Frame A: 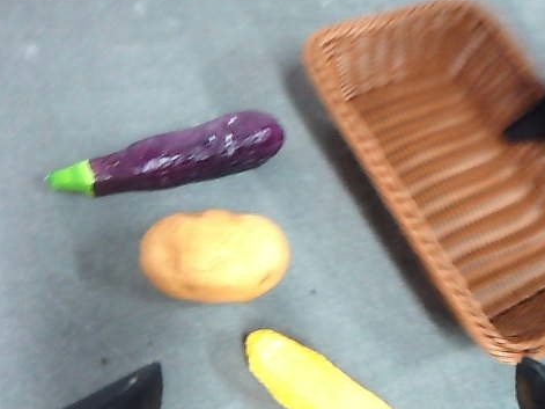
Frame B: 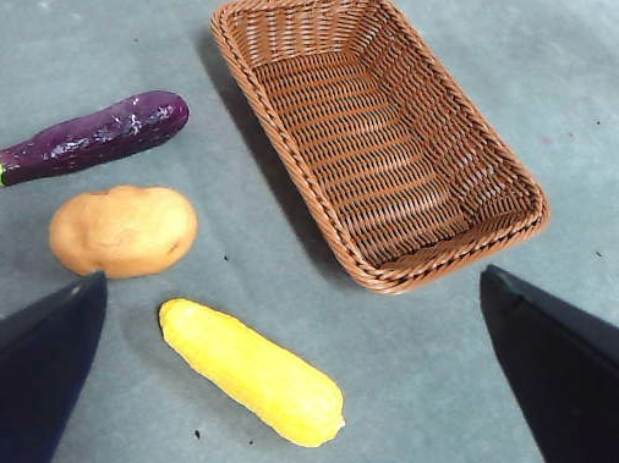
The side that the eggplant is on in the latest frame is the left.
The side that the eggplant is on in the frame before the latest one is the left.
